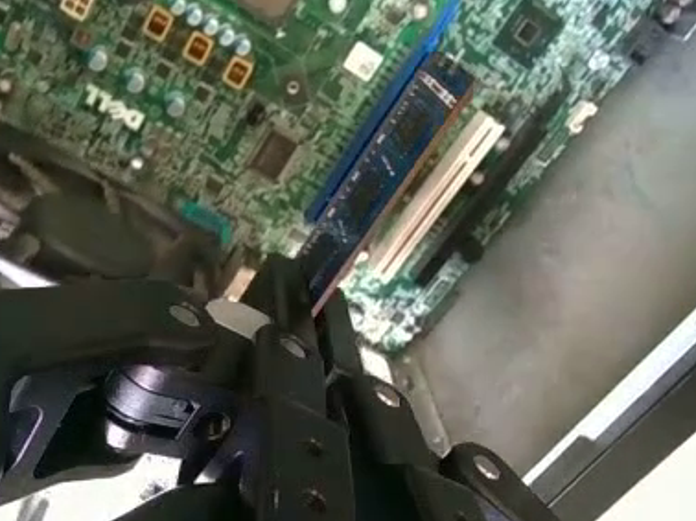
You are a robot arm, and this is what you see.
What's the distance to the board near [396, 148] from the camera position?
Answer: 5.6 inches
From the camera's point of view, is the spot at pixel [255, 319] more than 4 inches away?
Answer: yes
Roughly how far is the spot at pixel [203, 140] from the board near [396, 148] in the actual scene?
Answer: 7.7 inches
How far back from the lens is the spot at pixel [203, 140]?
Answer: 12.7 inches
